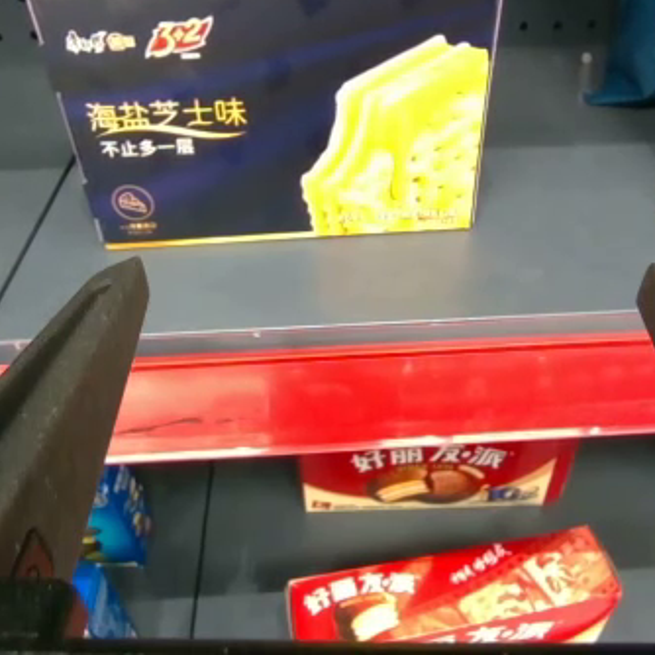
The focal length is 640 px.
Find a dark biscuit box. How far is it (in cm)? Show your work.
Pixel: (267, 95)
Edges: (63, 109), (488, 86)
Size in the image = √((488 - 63)² + (109 - 86)²) = 426 px
Real size ≈ 16.9 cm
Distance = focal length · real size / size in the image = 640 · 16.9 / 426 = 25.4 cm
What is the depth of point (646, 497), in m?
0.636
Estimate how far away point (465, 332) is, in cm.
24.2
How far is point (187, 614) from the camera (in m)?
0.568
